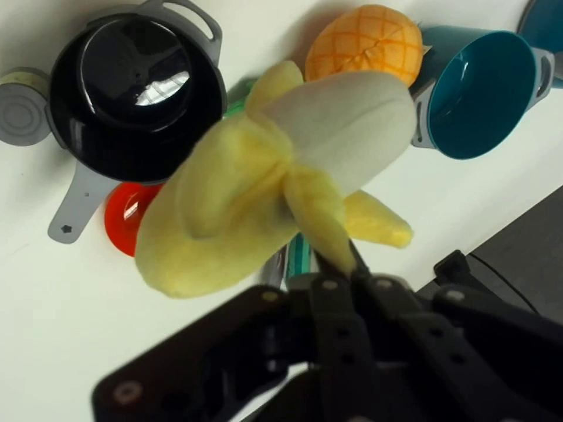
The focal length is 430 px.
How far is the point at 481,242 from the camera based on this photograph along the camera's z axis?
0.638m

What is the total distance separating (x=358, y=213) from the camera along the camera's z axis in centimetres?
17.7

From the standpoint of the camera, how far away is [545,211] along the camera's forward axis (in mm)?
1130

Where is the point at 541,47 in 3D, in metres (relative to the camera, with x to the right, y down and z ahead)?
(0.263, -0.167, 0.460)

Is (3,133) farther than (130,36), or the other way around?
(130,36)

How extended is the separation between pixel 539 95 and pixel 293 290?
0.396m

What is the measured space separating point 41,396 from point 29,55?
371 millimetres

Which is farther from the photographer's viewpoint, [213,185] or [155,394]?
[213,185]

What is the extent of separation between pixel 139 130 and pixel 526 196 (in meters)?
0.533

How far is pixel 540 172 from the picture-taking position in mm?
611

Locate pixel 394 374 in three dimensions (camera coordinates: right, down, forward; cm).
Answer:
(2.5, 3.6, 9.6)

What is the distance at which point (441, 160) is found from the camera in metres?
0.530

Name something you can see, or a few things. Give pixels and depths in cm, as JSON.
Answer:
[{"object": "round black bowl", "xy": [134, 93], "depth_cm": 34.8}, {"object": "can", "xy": [15, 112], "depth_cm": 27.4}, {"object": "red dish", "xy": [123, 219], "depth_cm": 39.5}, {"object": "banana", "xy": [223, 202], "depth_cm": 14.9}]

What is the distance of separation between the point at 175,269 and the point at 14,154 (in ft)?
0.891

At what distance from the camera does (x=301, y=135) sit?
158 mm

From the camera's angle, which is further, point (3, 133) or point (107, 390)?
point (3, 133)

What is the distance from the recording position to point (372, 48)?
13.30 inches

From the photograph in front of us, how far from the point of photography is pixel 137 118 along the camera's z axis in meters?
0.358
